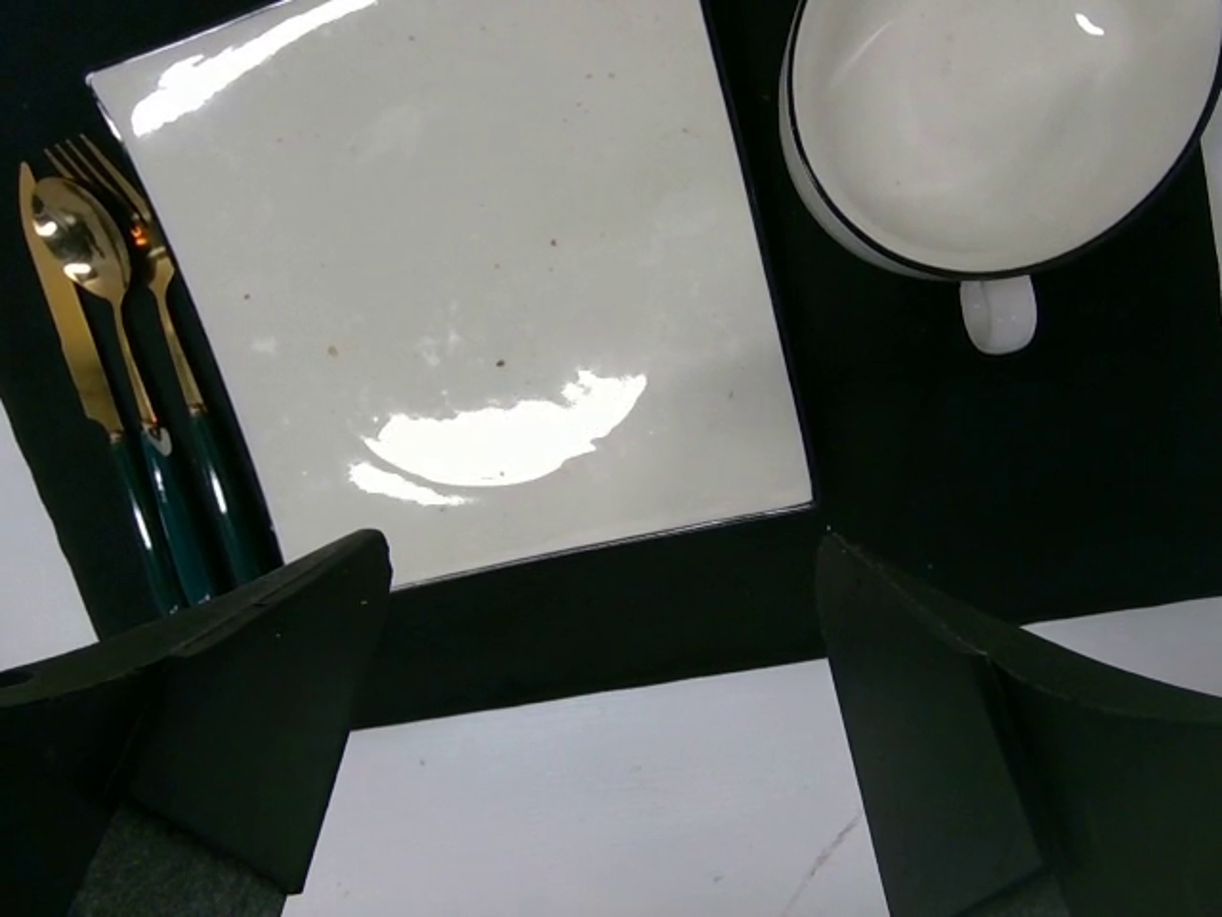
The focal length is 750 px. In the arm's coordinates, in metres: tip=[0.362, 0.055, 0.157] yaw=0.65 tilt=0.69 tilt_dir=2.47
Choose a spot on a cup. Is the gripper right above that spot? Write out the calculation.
Cup: pixel (993, 134)
Going straight down, the gripper lands at: (682, 438)
Gap right in the picture ≈ 0.096 m
Gap up in the picture ≈ 0.099 m
Picture right, in the arm's axes = (cos(yaw), sin(yaw)) = (cos(0.65), sin(0.65)) = (0.796, 0.605)
Picture up, in the arm's axes = (-sin(yaw), cos(yaw)) = (-0.605, 0.796)
Move = gap right × picture right + gap up × picture up = 0.096 × (0.796, 0.605) + 0.099 × (-0.605, 0.796) = (0.017, 0.137) m
New position = tip + move = (0.362, 0.055) + (0.017, 0.137) = (0.379, 0.192) m
Length of the move = √(0.017² + 0.137²) = 0.138 m
Lined up (within 0.02 m)? 0.138 ≥ 0.02, so no
